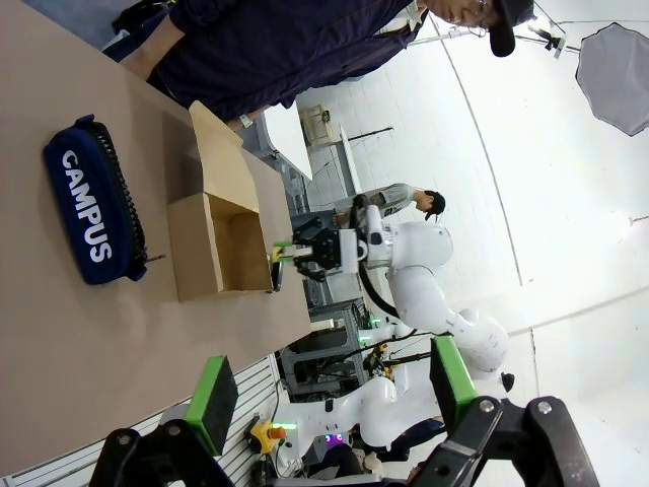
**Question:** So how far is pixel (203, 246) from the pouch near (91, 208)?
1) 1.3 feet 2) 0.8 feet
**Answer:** 2

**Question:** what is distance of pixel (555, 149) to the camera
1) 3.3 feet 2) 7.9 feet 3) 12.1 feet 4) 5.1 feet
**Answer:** 3

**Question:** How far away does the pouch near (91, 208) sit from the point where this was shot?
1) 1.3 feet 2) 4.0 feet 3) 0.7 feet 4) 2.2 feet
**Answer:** 1

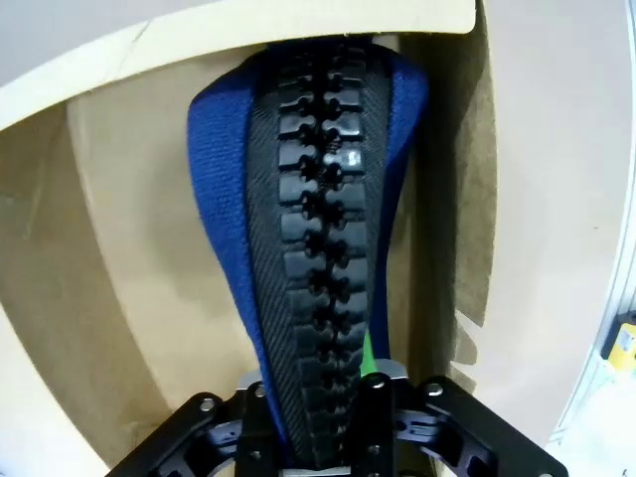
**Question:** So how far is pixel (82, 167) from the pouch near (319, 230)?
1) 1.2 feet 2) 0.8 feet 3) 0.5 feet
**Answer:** 3

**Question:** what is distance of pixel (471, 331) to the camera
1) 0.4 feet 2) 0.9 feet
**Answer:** 1

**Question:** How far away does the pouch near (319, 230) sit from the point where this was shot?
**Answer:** 0.2 feet

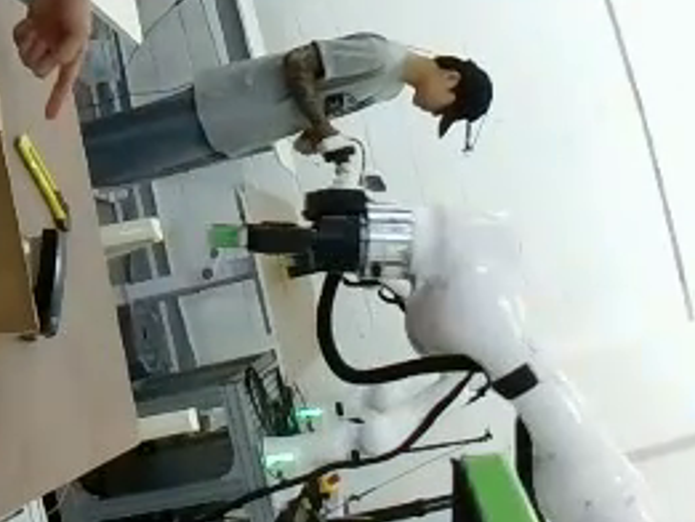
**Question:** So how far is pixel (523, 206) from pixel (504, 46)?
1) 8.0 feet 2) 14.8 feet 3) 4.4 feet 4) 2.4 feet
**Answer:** 4

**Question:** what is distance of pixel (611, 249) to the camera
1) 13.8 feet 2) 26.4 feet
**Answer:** 1

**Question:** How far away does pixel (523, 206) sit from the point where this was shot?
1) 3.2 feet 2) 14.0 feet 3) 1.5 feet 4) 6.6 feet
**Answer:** 2

